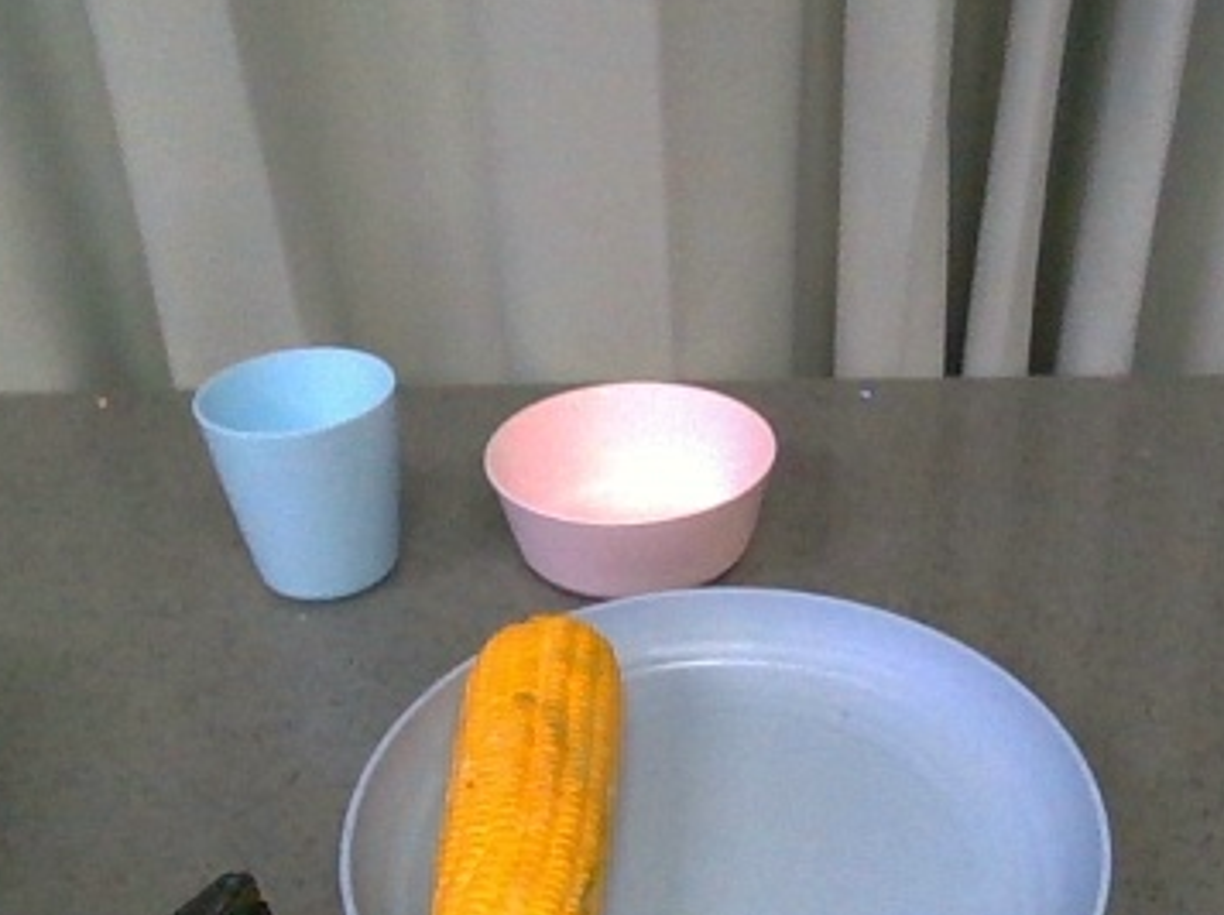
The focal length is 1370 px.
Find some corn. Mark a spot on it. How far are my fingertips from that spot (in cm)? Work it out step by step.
Where the fingertips would meet: at (824, 904), depth ~ 10.0 cm
Corn: at (522, 855), depth ~ 36.5 cm
Ahead = object depth - fingertip depth = 36.5 - 10.0 = 26.5 cm
Right of the fingertips ~ -6.0 cm
Down from the fingertips ~ 4.6 cm
Total distance = sqrt(ahead**2 + right**2 + down**2) = sqrt(26.5**2 + (-6.0)**2 + 4.6**2) = 27.6 cm
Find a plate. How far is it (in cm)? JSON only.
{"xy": [858, 837], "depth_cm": 42.7}
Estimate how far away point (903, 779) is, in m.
0.450
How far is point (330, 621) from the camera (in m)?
0.539
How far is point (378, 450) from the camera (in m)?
0.528
